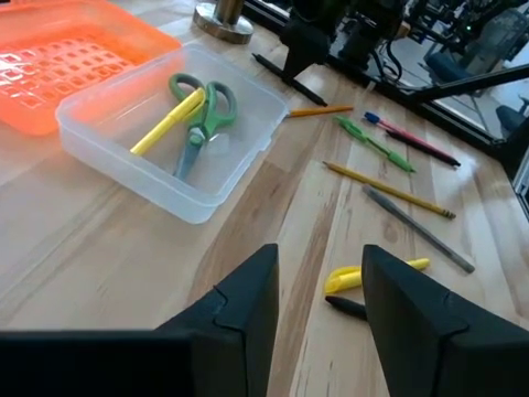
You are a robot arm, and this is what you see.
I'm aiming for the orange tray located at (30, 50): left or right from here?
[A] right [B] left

[B]

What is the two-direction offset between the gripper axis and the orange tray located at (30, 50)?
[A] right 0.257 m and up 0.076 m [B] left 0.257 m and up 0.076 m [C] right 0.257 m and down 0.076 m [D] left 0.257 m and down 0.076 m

[B]

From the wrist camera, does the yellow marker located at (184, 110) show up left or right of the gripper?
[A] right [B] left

[B]

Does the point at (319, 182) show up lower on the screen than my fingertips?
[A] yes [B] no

[B]

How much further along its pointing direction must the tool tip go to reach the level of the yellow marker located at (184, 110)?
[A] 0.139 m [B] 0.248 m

[B]

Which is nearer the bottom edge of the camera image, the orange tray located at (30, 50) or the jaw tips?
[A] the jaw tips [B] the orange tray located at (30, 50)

[A]

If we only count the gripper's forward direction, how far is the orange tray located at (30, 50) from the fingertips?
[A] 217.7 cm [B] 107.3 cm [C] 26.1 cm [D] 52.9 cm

[C]

